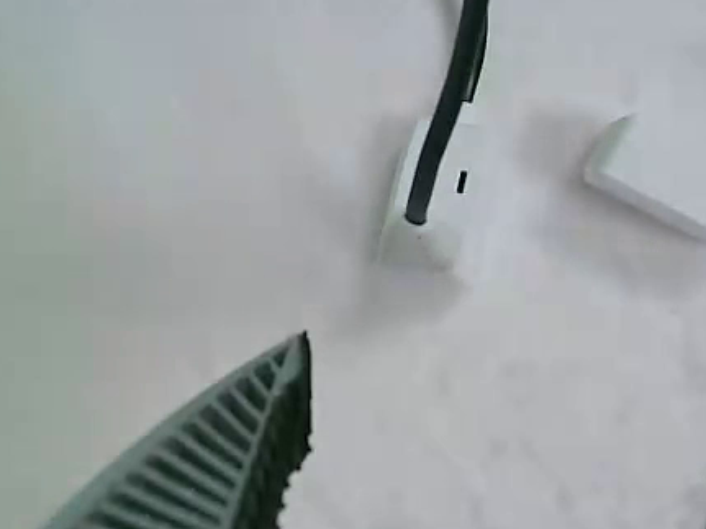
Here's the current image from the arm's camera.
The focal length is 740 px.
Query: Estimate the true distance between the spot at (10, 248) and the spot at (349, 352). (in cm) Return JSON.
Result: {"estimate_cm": 13.0}
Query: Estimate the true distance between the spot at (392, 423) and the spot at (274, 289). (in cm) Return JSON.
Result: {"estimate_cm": 5.9}
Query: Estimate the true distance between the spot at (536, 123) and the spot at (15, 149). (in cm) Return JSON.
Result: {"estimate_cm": 18.4}
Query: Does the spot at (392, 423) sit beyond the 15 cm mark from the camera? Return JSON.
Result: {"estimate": true}
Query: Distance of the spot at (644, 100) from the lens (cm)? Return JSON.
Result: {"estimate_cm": 22.7}
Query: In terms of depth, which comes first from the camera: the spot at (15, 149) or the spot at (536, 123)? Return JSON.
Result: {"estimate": "spot at (536, 123)"}
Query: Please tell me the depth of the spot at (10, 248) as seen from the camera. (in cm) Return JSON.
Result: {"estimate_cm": 26.9}
